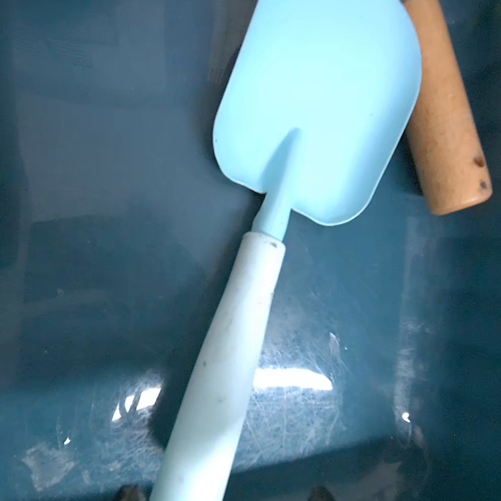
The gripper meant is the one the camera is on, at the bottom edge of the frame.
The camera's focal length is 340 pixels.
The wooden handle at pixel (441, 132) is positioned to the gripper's right.
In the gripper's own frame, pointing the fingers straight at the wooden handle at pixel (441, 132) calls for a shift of 8.5 cm to the right and 7.6 cm up.
